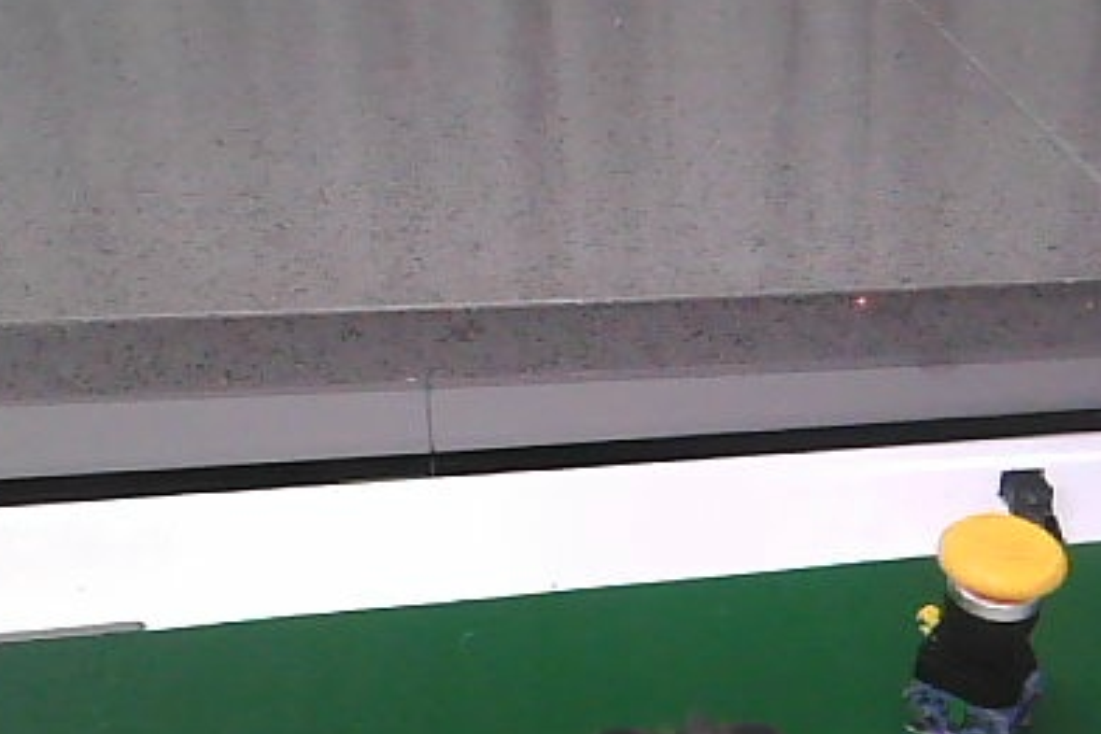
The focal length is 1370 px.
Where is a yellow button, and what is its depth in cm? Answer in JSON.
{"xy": [1001, 558], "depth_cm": 40.4}
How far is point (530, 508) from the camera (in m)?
0.657
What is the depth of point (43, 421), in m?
0.634
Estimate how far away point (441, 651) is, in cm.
47.3
